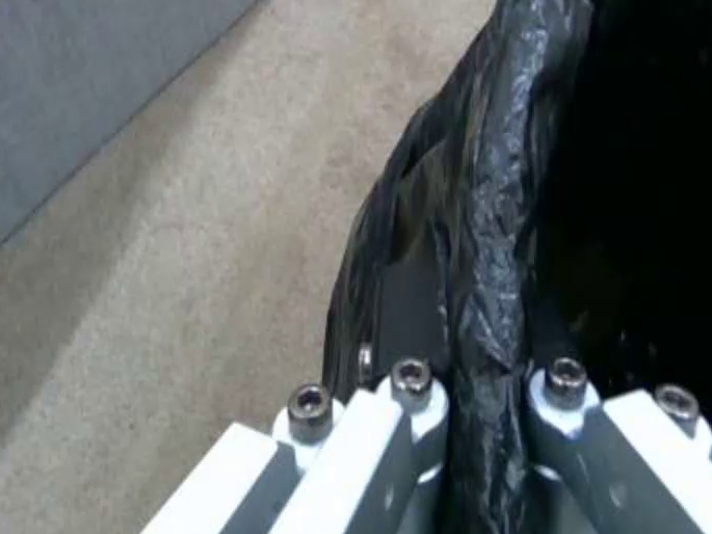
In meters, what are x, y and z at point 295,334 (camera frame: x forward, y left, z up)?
(0.465, 0.052, -0.045)

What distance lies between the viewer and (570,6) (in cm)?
11.3

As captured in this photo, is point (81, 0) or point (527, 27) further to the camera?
point (81, 0)

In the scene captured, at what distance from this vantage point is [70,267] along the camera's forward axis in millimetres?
496

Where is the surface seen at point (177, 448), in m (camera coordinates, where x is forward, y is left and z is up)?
(0.425, 0.142, -0.109)

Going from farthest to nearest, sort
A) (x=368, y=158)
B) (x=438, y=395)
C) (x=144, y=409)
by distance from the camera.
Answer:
1. (x=368, y=158)
2. (x=144, y=409)
3. (x=438, y=395)

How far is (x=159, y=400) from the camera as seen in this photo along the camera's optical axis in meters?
0.442

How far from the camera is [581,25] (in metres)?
0.114

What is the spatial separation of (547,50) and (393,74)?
1.687ft

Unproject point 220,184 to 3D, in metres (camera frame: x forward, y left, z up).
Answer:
(0.536, 0.136, 0.064)

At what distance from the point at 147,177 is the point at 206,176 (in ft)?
0.193

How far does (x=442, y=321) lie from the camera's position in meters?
0.106

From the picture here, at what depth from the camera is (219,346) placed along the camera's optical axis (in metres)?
0.461

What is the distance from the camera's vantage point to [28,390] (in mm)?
447

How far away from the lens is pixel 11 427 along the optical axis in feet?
1.424

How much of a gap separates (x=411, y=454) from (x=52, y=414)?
435 millimetres

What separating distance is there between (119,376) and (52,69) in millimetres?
210

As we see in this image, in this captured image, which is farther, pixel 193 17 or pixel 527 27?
pixel 193 17

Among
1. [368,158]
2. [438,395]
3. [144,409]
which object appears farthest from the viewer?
[368,158]

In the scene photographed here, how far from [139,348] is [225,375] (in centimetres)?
7.8

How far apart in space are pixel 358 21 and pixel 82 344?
0.413m

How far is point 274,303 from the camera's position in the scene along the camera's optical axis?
0.478 meters

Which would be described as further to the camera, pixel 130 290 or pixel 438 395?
pixel 130 290
